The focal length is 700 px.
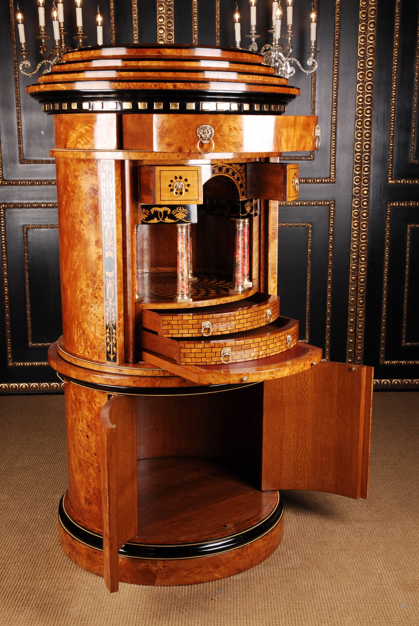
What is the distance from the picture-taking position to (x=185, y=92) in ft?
8.51

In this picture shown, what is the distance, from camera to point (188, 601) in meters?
2.85

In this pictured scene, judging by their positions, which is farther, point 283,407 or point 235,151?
point 283,407

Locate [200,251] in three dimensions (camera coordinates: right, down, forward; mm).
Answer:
(-47, -315, 3627)

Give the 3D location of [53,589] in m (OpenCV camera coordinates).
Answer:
(-0.65, 1.15, 2.94)

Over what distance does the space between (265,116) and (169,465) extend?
6.17 feet

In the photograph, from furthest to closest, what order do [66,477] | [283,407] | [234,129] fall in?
[66,477], [283,407], [234,129]

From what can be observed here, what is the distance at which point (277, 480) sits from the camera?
3.40m

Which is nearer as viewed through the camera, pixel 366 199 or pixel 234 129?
pixel 234 129

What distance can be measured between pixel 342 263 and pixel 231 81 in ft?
8.61

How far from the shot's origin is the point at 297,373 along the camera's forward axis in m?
3.11

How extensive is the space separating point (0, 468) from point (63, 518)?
100 centimetres

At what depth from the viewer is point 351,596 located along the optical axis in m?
2.87

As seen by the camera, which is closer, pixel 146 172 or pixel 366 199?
pixel 146 172

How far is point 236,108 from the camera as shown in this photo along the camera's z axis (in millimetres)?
2678

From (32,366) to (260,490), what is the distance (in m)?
2.35

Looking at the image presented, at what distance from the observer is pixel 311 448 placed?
3355 millimetres

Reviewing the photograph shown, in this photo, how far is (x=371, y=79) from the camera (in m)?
4.79

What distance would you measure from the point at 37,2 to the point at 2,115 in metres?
0.76

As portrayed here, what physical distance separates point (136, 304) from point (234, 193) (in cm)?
71

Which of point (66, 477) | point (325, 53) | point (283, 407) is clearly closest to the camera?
point (283, 407)

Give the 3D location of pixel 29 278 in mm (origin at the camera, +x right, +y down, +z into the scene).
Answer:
(-1272, -241, 4984)

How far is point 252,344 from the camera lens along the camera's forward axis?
2662 mm
